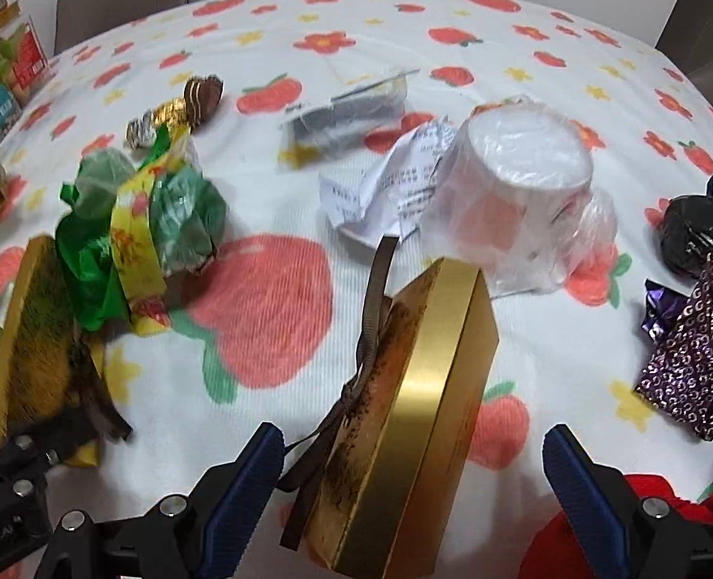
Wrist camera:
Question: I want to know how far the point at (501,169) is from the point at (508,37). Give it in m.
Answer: about 0.325 m

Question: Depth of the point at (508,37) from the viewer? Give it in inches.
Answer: about 12.7 in

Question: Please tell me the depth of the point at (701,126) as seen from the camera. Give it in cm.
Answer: about 26.8 cm

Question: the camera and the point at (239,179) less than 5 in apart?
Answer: no

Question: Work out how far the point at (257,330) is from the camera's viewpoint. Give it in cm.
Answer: about 16.0 cm

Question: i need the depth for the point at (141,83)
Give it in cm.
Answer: about 29.8 cm

